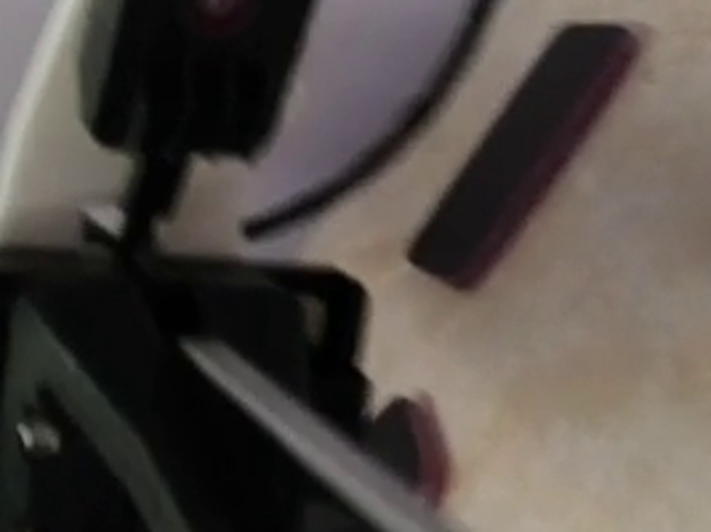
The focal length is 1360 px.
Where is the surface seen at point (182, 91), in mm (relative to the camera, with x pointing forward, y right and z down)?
(234, -30, -30)

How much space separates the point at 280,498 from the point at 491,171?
1.536 feet

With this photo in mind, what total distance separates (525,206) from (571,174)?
2.6 cm

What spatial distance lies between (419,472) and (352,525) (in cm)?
37.7

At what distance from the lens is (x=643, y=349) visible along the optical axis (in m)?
0.49

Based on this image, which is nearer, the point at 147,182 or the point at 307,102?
the point at 147,182

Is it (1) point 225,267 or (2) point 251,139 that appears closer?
(2) point 251,139

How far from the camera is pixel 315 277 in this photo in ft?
0.90

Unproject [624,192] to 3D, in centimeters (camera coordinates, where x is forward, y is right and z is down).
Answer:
(56.1, 11.2, -3.0)

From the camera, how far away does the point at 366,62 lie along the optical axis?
807 mm

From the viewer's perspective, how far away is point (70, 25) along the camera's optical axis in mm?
242

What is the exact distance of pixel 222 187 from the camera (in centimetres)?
26.4

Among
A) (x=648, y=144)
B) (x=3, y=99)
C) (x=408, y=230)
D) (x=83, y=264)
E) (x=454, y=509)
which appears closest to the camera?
(x=83, y=264)

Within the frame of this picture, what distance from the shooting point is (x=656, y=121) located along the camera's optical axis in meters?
0.57

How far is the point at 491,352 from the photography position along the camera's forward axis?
22.44 inches

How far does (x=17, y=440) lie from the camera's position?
231 mm

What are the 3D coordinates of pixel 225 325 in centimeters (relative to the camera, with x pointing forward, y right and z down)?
(23.7, -2.3, 1.0)

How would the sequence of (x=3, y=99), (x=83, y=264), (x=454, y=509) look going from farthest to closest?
(x=3, y=99) > (x=454, y=509) > (x=83, y=264)

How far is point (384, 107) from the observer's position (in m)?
0.82

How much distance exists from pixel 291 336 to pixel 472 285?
37.7 centimetres

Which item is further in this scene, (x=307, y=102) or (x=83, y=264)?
(x=307, y=102)

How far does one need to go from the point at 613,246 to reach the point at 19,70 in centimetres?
38.3

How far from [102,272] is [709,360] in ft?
0.90
